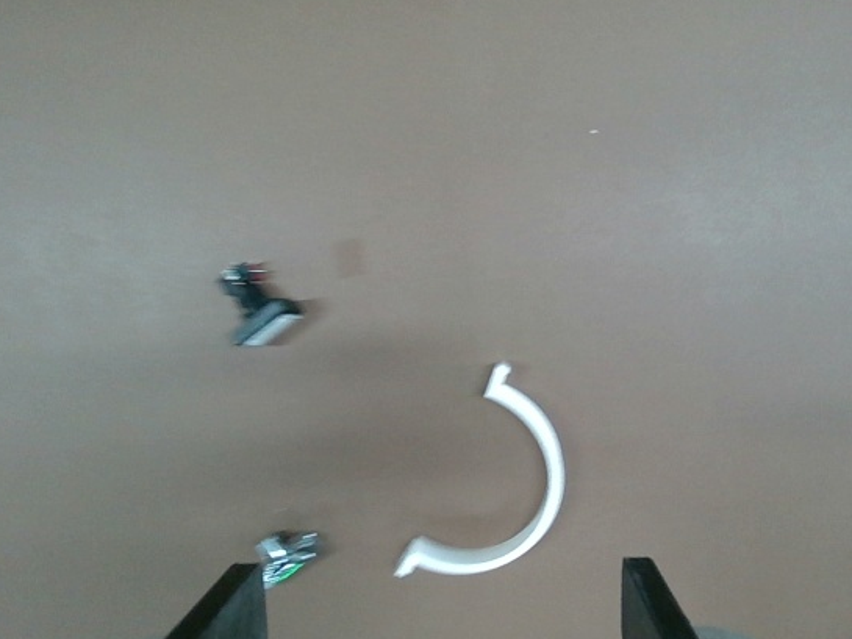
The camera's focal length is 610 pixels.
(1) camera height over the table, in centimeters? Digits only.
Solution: 49.1
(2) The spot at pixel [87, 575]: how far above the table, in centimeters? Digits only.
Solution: 0.0
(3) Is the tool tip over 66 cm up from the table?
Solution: no
